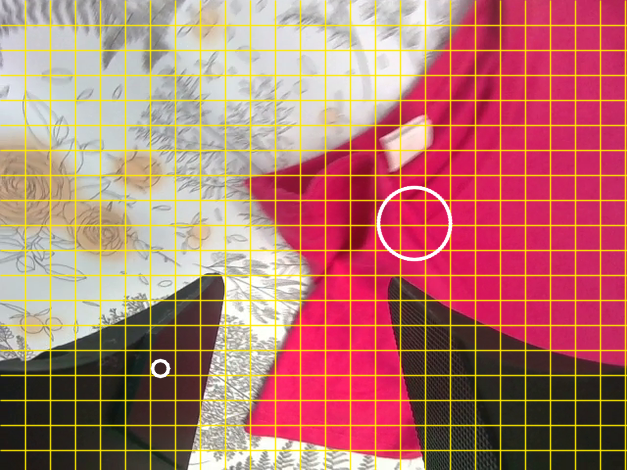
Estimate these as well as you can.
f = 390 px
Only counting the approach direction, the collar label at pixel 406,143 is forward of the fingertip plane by 92 mm.
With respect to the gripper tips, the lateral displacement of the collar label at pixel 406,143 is 55 mm to the right.
